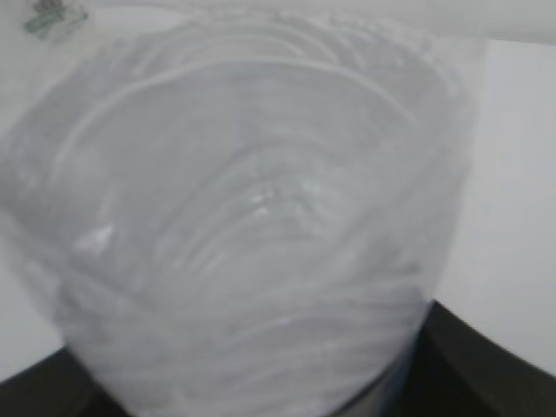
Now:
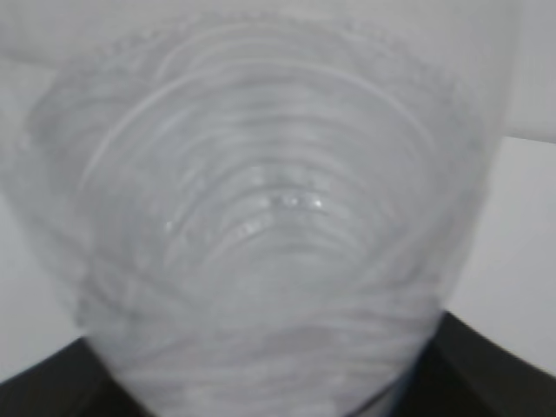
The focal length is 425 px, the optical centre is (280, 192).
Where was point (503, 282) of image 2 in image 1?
out of view
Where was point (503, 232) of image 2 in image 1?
out of view
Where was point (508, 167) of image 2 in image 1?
out of view
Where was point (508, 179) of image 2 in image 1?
out of view
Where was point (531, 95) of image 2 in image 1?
out of view
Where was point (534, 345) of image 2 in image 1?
out of view
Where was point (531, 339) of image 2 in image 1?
out of view
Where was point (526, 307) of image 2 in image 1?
out of view
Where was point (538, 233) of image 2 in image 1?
out of view
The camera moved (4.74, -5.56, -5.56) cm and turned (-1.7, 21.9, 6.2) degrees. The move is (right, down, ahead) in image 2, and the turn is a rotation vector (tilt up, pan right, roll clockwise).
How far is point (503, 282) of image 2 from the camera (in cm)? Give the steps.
Match in image 1: out of view, so can't triangulate
Depth ≈ 30.4 cm
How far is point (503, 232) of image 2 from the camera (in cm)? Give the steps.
Match in image 1: out of view, so can't triangulate
Depth ≈ 33.7 cm
